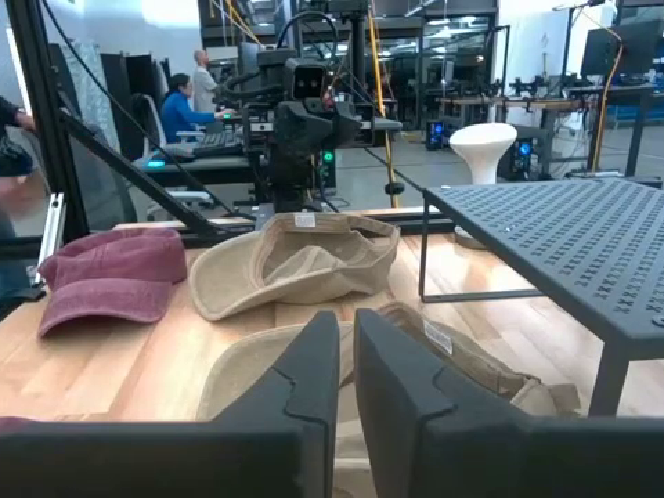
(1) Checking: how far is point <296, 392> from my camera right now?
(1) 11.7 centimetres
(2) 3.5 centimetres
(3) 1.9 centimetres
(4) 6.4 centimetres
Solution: (4) 6.4 centimetres
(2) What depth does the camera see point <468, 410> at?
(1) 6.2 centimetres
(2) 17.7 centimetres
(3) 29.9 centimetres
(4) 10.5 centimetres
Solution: (1) 6.2 centimetres
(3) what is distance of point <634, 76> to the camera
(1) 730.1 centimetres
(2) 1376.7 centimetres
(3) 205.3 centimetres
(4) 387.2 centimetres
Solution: (4) 387.2 centimetres
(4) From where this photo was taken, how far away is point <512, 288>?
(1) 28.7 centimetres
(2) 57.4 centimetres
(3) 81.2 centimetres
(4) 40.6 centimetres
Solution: (2) 57.4 centimetres
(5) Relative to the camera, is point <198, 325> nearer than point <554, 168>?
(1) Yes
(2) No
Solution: (1) Yes
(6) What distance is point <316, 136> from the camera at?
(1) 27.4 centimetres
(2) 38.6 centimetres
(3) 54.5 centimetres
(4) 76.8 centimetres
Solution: (3) 54.5 centimetres
